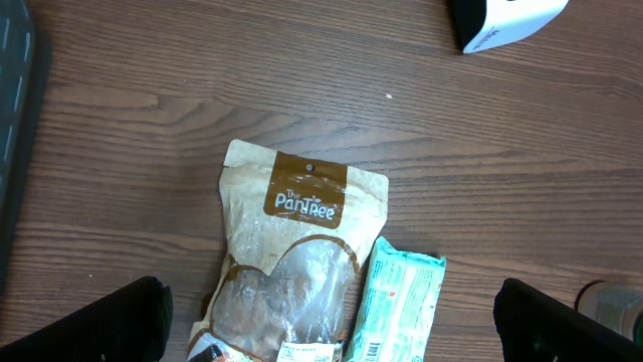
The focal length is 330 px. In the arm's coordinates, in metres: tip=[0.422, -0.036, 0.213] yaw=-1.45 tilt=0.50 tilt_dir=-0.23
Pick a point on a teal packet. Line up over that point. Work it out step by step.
Teal packet: at (405, 280)
Spot straight below the gripper: (282, 223)
Error right in the image ≈ 0.115 m
Error up in the image ≈ -0.054 m
Image right, in the arm's axes = (cos(yaw), sin(yaw)) = (cos(-1.45), sin(-1.45)) = (0.121, -0.993)
Image up, in the arm's axes = (-sin(yaw), cos(yaw)) = (0.993, 0.121)
Move = error right × image right + error up × image up = 0.115 × (0.121, -0.993) + (-0.054) × (0.993, 0.121) = (-0.040, -0.121) m
Target = tip + move = (0.422, -0.036) + (-0.040, -0.121) = (0.382, -0.157) m
Distance to move = √((-0.040)² + (-0.121)²) = 0.127 m
Already lined up (within 0.02 m)? 0.127 ≥ 0.02, so no
